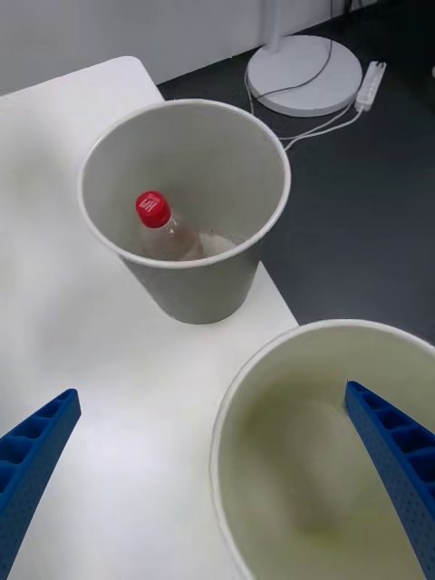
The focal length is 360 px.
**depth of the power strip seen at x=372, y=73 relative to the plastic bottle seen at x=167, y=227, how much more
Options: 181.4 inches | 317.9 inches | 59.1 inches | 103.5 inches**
59.1 inches

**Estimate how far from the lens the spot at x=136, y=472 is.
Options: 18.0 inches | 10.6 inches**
18.0 inches

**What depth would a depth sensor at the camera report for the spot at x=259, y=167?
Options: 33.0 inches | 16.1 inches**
16.1 inches

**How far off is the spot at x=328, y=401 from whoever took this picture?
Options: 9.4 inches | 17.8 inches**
17.8 inches

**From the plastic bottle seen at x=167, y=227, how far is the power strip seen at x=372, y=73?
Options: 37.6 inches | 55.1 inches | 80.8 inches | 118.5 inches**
80.8 inches

